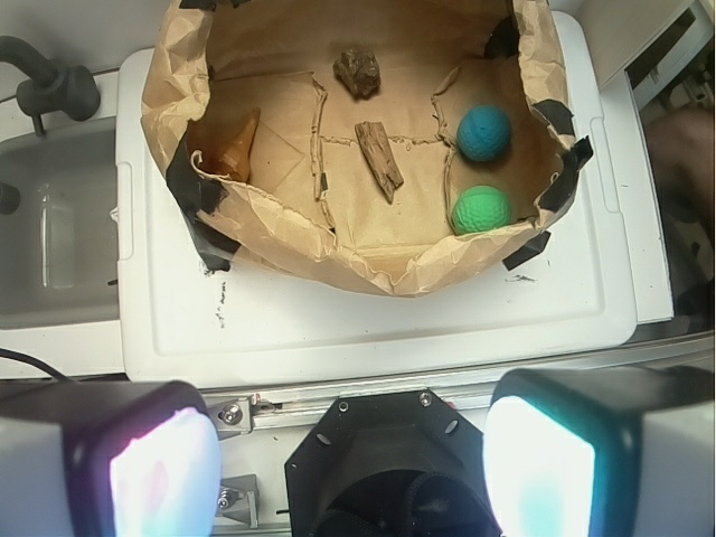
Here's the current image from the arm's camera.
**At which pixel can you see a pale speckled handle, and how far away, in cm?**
I can't tell, because I don't see any pale speckled handle.

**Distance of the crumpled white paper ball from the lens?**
This image doesn't seem to have a crumpled white paper ball in it.

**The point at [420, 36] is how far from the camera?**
The point at [420, 36] is at a depth of 30.2 centimeters.

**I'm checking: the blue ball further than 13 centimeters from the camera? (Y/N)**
Y

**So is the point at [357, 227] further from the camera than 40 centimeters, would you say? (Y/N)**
N

